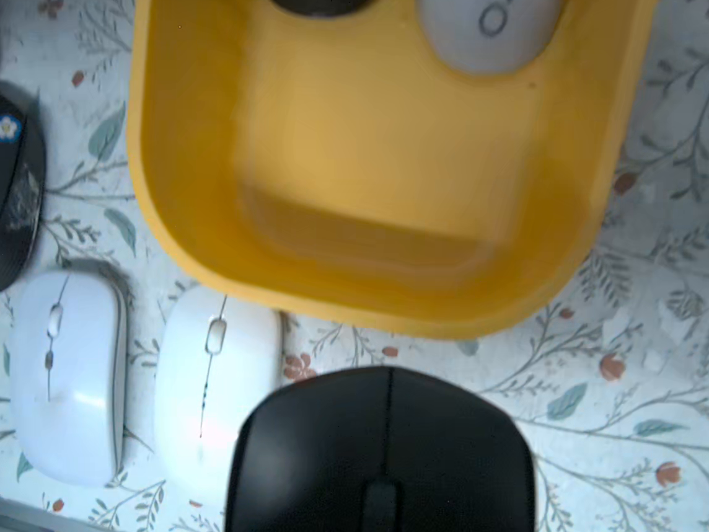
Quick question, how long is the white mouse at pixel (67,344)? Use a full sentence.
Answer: The maximum extent of the white mouse at pixel (67,344) is roughly 0.107 metres.
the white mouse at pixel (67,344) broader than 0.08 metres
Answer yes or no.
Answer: no
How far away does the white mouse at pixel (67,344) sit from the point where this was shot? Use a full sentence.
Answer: From the viewpoint of this photo, the white mouse at pixel (67,344) is 0.211 metres away.
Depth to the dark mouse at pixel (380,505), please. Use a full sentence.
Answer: The distance from the camera to the dark mouse at pixel (380,505) is 0.073 metres.
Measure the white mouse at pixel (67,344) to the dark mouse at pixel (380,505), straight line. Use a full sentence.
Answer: As the crow flies, the white mouse at pixel (67,344) to the dark mouse at pixel (380,505) is 0.210 metres.
